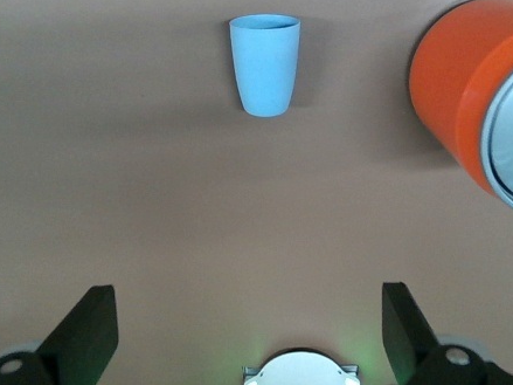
(1) In the wrist-mounted camera's picture, how far above or below the tool's aim does the cup at column 265, row 41 appear? Use mm. Roughly is fine.
Solution: up 111
